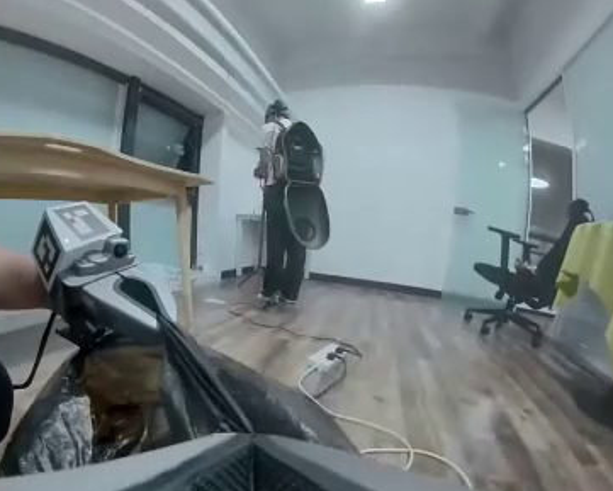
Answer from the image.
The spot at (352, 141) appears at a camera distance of 328 cm.
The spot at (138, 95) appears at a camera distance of 185 cm.
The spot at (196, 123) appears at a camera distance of 264 cm.
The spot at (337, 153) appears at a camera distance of 332 cm.
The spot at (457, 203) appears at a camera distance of 295 cm.
